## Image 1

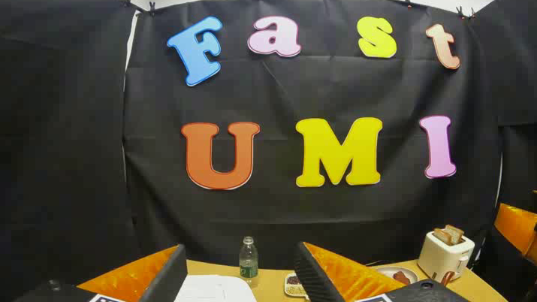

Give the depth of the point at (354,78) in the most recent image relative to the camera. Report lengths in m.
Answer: approx. 0.854 m
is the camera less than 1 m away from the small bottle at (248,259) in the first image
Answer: yes
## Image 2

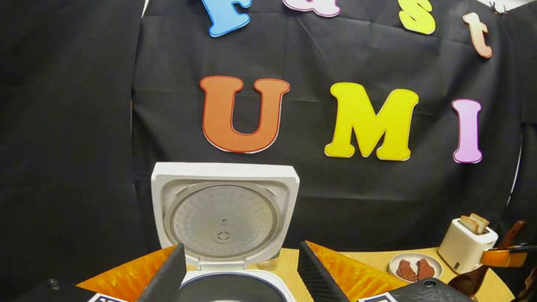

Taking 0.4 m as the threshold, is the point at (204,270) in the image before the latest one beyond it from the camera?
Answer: yes
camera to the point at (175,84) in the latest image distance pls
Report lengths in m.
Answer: approx. 0.775 m
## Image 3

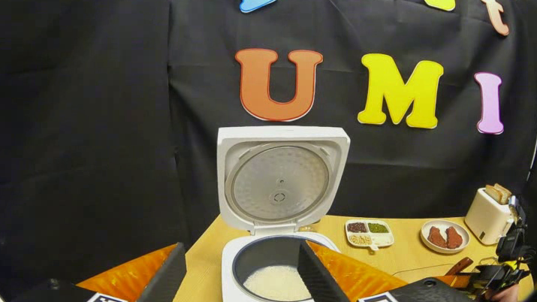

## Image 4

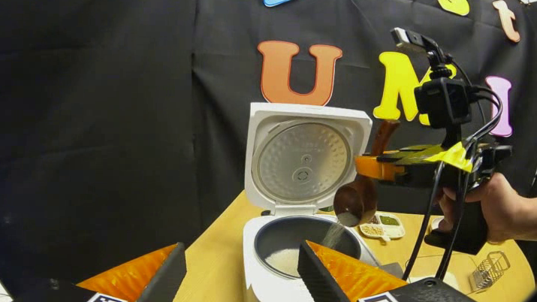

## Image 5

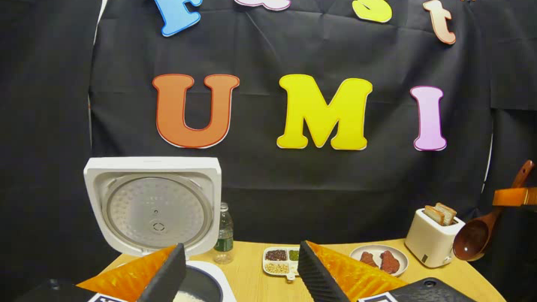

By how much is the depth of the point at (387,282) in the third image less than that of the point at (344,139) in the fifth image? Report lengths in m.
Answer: 0.725 m
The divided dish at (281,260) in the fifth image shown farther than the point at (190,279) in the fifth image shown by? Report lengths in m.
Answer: approx. 0.223 m
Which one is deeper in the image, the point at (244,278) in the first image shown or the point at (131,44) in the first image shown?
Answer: the point at (131,44) in the first image shown
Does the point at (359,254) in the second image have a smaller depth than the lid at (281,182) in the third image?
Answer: no
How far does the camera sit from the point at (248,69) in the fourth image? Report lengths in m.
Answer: approx. 0.846 m
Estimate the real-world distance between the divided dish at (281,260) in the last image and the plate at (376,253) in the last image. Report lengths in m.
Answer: approx. 0.299 m
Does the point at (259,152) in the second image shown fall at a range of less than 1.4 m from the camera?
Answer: yes
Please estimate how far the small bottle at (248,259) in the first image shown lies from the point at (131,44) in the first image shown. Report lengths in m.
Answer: approx. 1.114 m
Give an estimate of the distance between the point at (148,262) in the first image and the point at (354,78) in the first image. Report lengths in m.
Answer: approx. 0.935 m
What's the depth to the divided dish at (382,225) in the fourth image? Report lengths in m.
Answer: approx. 0.639 m
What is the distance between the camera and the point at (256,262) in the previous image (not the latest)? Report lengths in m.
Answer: approx. 0.333 m
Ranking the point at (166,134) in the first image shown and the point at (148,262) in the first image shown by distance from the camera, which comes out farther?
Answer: the point at (166,134) in the first image shown
